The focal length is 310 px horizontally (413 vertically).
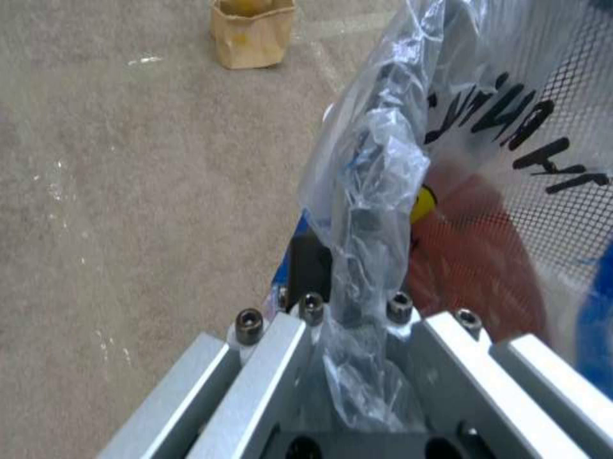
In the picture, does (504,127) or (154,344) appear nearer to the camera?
(504,127)

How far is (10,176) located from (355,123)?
502 millimetres

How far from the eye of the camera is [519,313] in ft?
0.664

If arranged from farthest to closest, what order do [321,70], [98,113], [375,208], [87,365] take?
[321,70] > [98,113] > [87,365] > [375,208]

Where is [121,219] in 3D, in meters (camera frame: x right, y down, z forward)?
(-0.262, -0.011, 0.438)

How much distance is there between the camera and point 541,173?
17.5cm

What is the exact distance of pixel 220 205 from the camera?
19.91 inches

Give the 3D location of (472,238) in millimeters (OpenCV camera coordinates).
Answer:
(113, 5, 213)

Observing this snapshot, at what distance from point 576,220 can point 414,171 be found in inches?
5.58

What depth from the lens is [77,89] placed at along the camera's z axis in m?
0.477

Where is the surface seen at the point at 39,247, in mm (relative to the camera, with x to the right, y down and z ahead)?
(-337, 16, 388)

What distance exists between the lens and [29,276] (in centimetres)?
37.5

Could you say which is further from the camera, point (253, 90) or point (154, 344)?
point (253, 90)

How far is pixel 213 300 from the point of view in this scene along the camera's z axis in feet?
1.477

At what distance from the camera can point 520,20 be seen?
0.132 metres

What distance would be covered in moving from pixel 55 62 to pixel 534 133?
2.029ft

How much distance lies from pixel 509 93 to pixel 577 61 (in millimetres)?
27

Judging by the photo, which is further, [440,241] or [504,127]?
[440,241]

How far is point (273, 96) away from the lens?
2.078 feet

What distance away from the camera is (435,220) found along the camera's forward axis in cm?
22.1

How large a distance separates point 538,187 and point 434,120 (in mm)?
83

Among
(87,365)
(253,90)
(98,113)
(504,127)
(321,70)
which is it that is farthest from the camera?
(321,70)

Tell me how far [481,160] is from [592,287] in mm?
84
